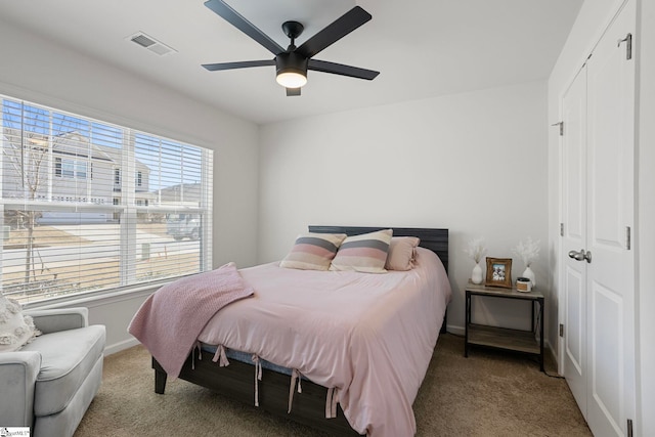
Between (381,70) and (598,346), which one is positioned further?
(381,70)

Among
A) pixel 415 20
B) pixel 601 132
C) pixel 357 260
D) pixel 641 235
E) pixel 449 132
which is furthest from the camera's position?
pixel 449 132

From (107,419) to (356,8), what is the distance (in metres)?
2.62

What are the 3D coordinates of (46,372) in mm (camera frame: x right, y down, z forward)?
(-1342, 733, 1486)

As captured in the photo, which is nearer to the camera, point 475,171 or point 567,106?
point 567,106

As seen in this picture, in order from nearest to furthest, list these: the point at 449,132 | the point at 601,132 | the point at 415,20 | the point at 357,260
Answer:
the point at 601,132, the point at 415,20, the point at 357,260, the point at 449,132

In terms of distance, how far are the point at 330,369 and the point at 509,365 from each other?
193 centimetres

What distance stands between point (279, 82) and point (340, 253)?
5.14 ft

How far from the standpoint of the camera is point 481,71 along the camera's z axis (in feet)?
9.11

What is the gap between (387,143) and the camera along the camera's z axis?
359 centimetres

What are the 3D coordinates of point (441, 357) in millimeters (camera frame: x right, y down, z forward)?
(977, 1192, 2664)

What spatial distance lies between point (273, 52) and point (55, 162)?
75.8 inches

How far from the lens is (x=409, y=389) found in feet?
4.76

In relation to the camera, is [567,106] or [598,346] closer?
[598,346]

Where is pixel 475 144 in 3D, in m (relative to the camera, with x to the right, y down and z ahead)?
(1.51, -0.75, 3.17)

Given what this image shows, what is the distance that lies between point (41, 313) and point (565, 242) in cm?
357

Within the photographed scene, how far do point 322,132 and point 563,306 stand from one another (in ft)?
9.93

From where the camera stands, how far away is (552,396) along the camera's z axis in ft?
6.80

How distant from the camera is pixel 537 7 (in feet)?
6.39

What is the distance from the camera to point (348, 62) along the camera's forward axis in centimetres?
264

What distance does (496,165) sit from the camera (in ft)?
10.1

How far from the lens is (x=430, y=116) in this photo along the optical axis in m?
3.37

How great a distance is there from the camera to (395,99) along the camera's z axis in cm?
345
